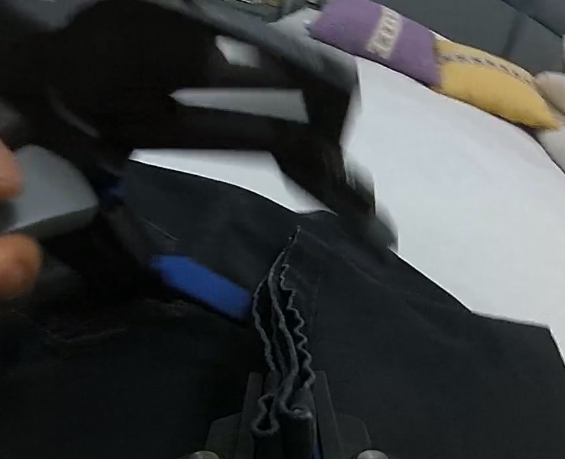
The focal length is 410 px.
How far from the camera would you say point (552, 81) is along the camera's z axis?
46.89 inches

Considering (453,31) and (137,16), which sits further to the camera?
(453,31)

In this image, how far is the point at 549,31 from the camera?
1.57 m

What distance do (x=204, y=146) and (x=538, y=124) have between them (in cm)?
141.2

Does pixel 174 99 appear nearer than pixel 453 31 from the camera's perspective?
Yes

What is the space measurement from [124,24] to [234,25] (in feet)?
0.09

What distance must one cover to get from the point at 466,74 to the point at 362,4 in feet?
1.35

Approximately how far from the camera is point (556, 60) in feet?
5.36

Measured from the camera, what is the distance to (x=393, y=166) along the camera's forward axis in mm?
451

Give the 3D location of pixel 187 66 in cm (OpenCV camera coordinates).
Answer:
(-2.2, -3.9, 8.9)

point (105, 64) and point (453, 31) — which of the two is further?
point (453, 31)

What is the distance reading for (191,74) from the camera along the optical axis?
0.298 feet

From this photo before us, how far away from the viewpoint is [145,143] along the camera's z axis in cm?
10.5

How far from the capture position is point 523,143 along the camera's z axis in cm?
95.2

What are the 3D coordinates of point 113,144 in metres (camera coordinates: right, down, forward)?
(-0.046, -0.024, 0.104)

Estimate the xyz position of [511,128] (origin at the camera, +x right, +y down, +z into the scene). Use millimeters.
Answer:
(708, -335, 1099)

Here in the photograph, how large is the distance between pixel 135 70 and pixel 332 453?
100mm

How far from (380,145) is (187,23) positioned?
443mm

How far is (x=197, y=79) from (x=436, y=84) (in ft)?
4.05

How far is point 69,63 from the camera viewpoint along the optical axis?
0.09 metres

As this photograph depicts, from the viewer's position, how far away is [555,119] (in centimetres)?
112.7
